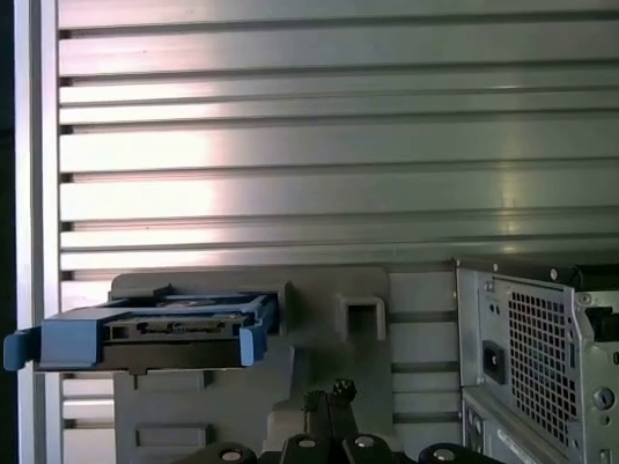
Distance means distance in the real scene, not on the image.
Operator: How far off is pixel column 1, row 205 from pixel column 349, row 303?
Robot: 119.0 centimeters.
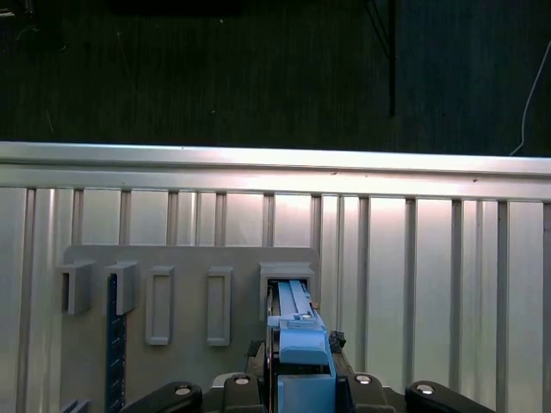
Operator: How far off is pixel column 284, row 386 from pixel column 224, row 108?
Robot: 107.1 centimeters.
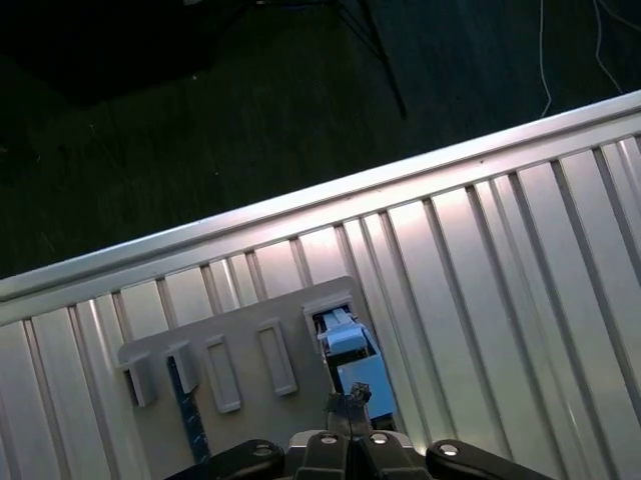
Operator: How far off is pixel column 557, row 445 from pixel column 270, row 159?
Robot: 96.9 centimeters.
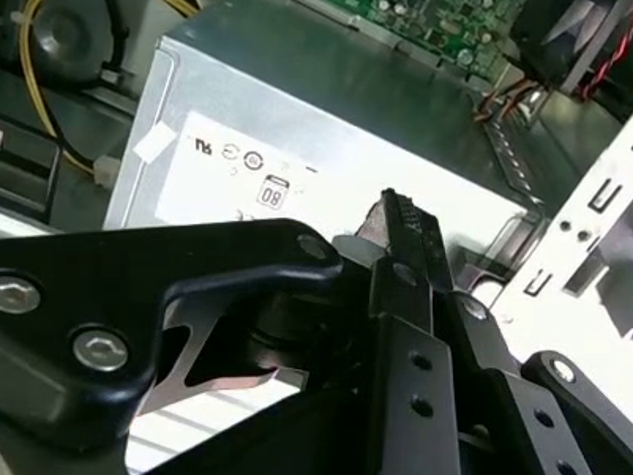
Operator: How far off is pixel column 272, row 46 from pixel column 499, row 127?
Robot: 11.4 centimeters.
